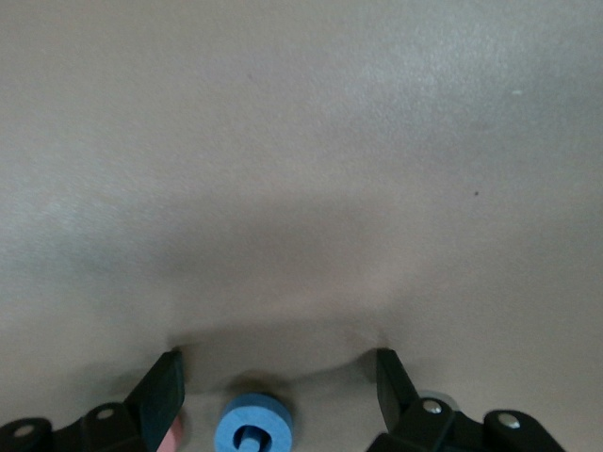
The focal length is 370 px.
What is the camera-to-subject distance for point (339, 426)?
0.15 meters

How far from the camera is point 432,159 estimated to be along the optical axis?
0.14 meters

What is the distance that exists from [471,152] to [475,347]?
3.06 inches

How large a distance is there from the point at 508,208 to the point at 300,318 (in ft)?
0.30

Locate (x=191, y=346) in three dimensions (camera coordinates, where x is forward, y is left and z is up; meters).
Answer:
(0.149, 0.046, -0.049)

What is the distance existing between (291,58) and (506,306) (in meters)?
0.13

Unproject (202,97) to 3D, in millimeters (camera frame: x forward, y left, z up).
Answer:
(132, 37, 47)

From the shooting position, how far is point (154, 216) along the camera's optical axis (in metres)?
0.14

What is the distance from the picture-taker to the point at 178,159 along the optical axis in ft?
0.45

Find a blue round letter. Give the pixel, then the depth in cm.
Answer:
(252, 426), 14.8 cm

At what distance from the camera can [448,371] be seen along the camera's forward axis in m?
0.15

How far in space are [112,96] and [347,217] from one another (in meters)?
0.10

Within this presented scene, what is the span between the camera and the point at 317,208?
13.9cm

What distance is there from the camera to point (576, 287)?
14.2 cm

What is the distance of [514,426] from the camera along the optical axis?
0.09 meters
